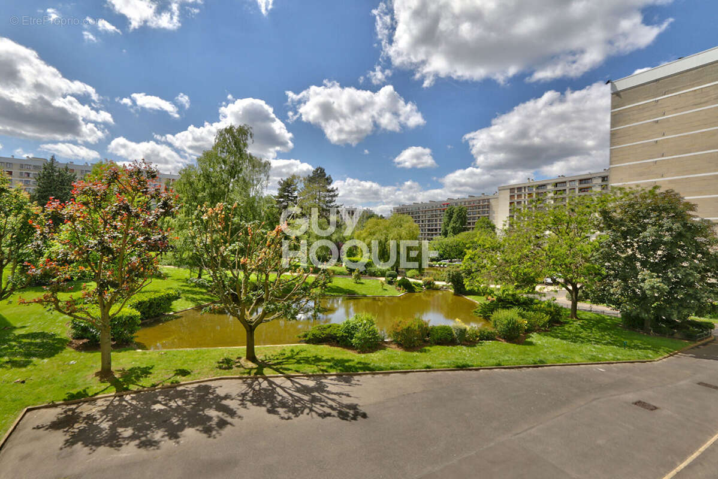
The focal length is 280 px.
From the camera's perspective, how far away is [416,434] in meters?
6.65

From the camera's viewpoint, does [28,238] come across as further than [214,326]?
No

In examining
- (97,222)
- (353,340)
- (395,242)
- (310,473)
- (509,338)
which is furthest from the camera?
(395,242)

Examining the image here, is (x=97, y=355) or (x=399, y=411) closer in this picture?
(x=399, y=411)

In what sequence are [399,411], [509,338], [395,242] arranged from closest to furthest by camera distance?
[399,411], [509,338], [395,242]

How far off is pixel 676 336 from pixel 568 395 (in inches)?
527

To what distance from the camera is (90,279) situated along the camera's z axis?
26.5 feet

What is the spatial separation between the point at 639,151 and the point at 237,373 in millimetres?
44430

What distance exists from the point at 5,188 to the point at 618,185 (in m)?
51.0

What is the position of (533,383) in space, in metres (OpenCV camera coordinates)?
(6.01, 4.98, 9.81)

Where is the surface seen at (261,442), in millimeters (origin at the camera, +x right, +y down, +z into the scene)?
(-2137, 4424, 6199)

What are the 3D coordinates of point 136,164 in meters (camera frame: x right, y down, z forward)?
(-6.88, -2.33, 8.79)

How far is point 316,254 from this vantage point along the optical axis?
27.7 m

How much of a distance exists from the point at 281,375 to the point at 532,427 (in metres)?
7.36

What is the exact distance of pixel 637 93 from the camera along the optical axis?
106 feet

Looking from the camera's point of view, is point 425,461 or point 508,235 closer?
point 425,461

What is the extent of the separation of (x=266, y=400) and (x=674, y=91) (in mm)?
46315

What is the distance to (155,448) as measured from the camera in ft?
19.3

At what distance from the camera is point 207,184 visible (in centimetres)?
2348

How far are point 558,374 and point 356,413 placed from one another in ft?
27.0

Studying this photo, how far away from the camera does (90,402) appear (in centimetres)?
745

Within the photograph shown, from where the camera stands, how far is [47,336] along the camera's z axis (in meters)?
11.2

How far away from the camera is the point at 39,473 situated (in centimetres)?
512
